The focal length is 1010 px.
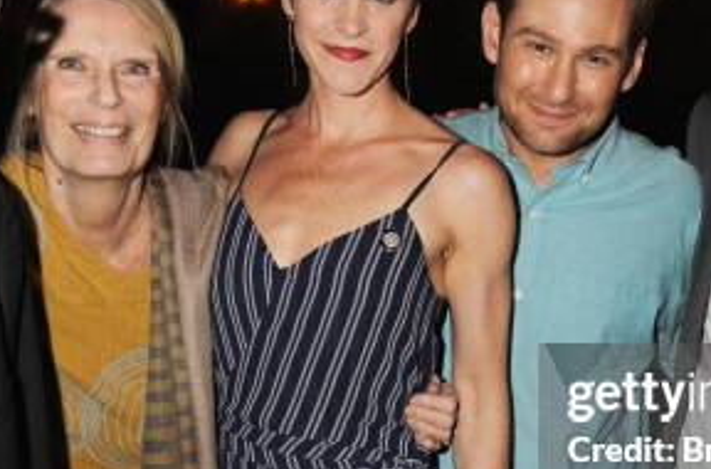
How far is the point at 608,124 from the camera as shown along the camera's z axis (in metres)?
2.24

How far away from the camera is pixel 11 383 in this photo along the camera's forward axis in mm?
1592

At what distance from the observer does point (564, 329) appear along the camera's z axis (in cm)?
213

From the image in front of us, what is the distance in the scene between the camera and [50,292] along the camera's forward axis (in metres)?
2.09

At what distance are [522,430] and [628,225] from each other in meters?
0.49

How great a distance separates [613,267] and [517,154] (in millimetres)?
328

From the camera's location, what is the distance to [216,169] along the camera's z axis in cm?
227

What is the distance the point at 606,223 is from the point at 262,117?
81cm

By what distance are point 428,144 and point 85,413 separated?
88 cm

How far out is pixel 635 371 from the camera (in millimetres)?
2205

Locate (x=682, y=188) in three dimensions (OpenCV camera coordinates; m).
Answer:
(0.73, -0.10, 2.24)

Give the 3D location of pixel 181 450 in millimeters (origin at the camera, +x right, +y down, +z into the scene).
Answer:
(-344, 428, 2020)

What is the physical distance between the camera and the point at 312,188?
201 centimetres

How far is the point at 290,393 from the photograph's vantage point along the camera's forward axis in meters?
1.93

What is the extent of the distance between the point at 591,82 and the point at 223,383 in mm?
982

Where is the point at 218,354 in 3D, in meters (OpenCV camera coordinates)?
(-0.28, 0.24, 2.05)

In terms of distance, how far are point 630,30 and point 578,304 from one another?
1.95ft

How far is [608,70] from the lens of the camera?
2120mm
